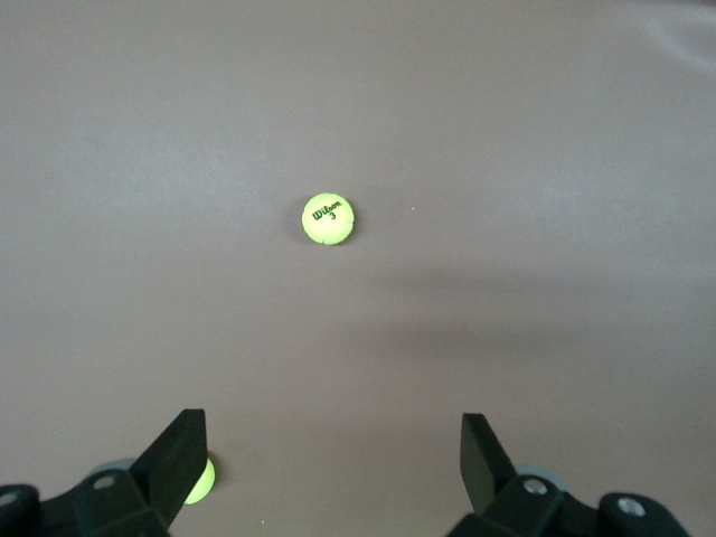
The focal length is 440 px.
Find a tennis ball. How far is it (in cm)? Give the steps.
Pixel: (327, 218)
Endpoints: (302, 219), (354, 219)
Size in the image = 354 - 302 = 52 px
Physical size ≈ 6.8 cm
Distance = focal length × physical size / size in the image = 440 × 6.8 / 52 = 57.5 cm
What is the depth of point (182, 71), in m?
0.590
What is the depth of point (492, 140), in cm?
62.3
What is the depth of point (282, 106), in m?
0.602
